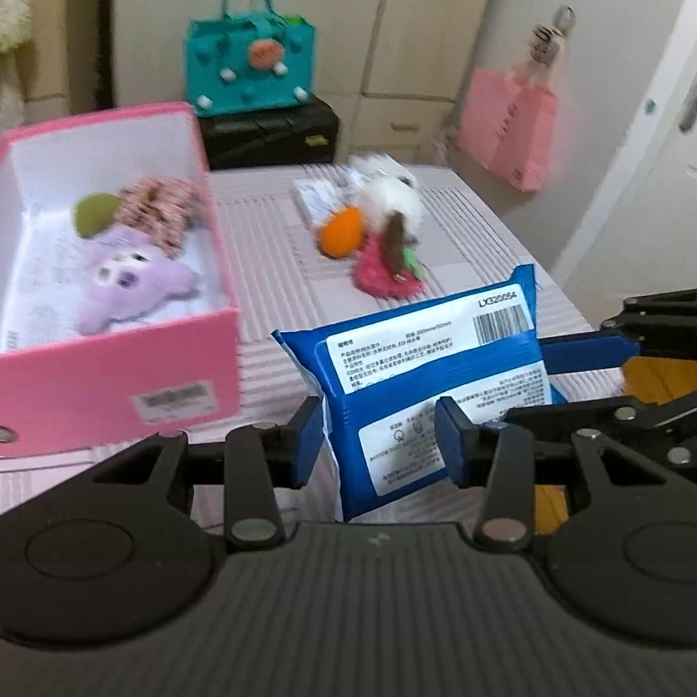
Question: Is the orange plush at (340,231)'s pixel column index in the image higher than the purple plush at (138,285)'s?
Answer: yes

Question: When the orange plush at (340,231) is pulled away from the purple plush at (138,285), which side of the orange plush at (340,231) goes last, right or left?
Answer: left

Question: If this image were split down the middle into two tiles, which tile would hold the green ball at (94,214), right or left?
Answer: left

